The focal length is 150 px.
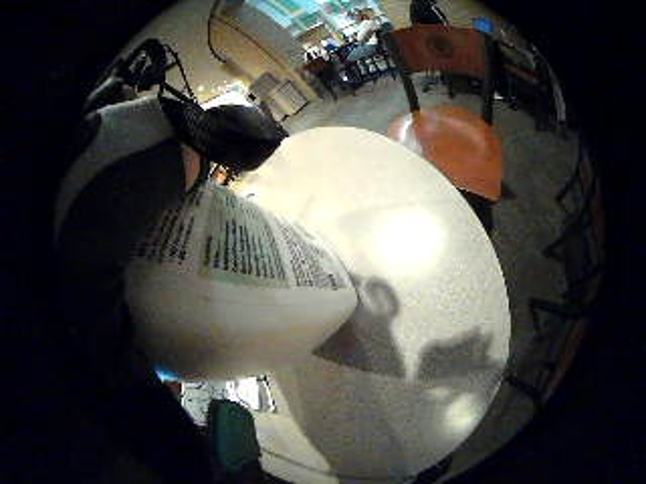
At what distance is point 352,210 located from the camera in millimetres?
125

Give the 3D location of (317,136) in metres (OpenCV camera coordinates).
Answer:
(-0.015, -0.149, 0.209)

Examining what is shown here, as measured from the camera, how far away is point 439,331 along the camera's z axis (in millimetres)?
62

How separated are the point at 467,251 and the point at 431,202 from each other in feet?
0.129

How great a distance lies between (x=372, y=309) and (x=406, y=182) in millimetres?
94

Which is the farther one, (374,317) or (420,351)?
(374,317)

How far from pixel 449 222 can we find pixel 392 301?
0.197ft

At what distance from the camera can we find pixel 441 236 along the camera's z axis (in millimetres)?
79

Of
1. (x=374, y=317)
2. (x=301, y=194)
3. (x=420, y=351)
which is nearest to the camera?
(x=420, y=351)

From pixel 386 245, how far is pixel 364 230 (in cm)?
2.1

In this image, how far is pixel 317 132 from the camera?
0.703 feet

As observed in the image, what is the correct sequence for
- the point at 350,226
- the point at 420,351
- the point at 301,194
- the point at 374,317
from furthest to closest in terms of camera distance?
1. the point at 301,194
2. the point at 350,226
3. the point at 374,317
4. the point at 420,351

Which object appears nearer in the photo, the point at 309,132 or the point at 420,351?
the point at 420,351

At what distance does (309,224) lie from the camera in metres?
0.150

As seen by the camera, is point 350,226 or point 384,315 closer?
point 384,315

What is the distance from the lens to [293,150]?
9.31 inches

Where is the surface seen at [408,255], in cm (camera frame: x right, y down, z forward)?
(5.0, 1.4, 8.8)

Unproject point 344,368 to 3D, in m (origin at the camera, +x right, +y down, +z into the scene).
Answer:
(0.011, 0.094, 0.083)

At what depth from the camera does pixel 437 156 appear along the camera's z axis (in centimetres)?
36.9

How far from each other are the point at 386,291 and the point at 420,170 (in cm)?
9.2

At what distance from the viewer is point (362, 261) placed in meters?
0.105

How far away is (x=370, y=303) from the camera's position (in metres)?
0.091
